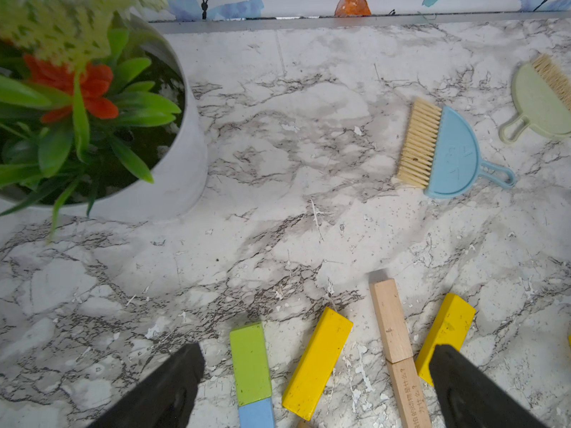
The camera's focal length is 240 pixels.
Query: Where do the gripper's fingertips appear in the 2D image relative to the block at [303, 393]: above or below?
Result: Above.
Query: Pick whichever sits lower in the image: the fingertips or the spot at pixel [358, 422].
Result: The spot at pixel [358, 422].
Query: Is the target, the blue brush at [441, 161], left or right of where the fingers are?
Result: Right.
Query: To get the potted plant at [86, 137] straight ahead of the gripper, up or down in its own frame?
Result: Up.
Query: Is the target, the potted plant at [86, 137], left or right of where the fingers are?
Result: Left.
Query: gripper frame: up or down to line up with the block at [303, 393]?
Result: Down.
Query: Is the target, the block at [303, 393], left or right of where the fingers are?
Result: Left.
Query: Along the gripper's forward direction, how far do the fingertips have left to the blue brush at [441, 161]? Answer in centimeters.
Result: 24.1 centimeters.
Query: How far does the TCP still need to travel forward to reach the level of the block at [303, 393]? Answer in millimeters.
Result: 68 millimeters.
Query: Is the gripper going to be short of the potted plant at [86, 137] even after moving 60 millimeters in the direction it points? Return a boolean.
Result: False
